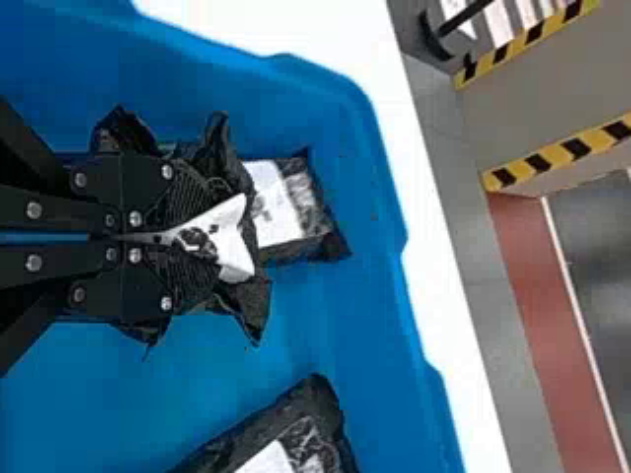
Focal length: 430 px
Point (570, 401) — depth? -> 2.36m.
So how far away from us is point (482, 192) in this picture? -> 2.27m.
What's the depth to point (560, 424)? -> 2.21m.
Judging from the image, how far is point (436, 93) from point (482, 192)? -> 0.59m.
From point (626, 40), how far is point (438, 48)? -> 0.95m.
